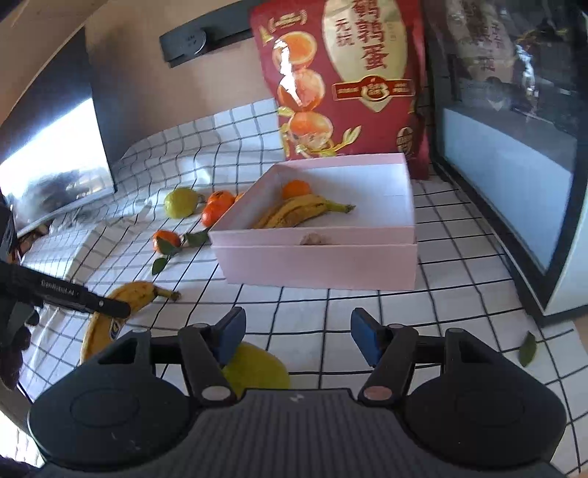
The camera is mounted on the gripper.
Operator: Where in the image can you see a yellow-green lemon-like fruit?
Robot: 257,371
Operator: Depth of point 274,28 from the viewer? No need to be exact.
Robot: It's 34 centimetres away.
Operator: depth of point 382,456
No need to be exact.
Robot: 4 centimetres, roughly.
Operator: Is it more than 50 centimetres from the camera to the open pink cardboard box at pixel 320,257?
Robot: Nope
